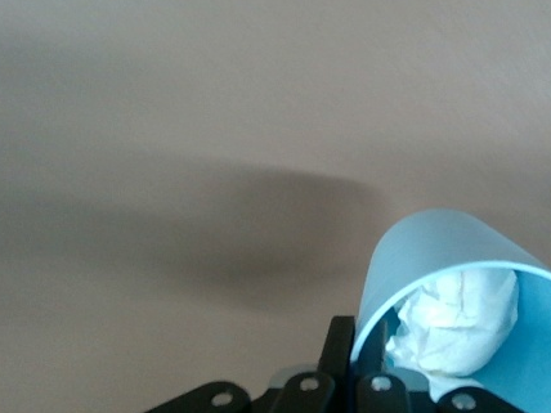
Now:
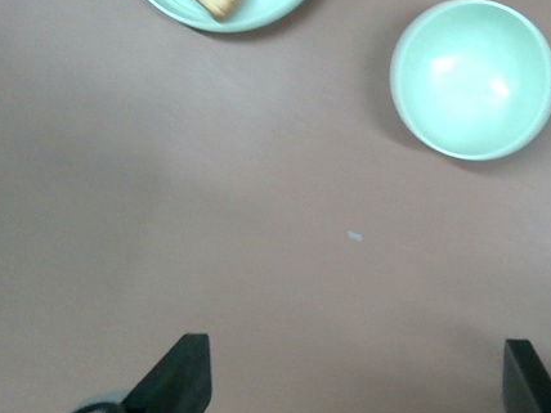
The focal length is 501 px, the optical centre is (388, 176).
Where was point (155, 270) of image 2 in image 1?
out of view
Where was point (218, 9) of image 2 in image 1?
out of view
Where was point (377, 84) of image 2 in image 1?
out of view
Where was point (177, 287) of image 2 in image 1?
out of view
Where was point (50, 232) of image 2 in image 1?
out of view
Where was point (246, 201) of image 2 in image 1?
out of view
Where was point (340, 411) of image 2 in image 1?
out of view
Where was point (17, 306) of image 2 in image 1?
out of view
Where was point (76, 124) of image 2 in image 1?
out of view
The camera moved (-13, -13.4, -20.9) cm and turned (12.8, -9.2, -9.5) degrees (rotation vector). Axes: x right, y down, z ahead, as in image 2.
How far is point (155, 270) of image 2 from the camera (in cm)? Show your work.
Same point in image 1: out of view, so can't triangulate
Depth ≈ 47.4 cm
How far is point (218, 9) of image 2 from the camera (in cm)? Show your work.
Same point in image 1: out of view, so can't triangulate
Depth ≈ 44.8 cm
